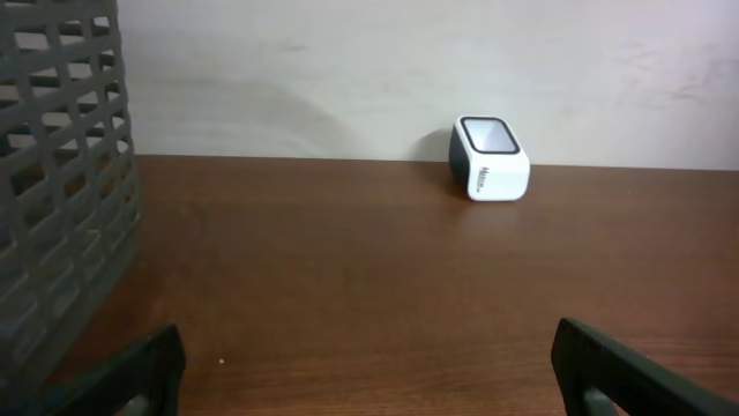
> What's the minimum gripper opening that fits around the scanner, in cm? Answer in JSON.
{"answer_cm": 11.4}
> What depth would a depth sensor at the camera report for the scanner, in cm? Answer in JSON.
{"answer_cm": 50.8}
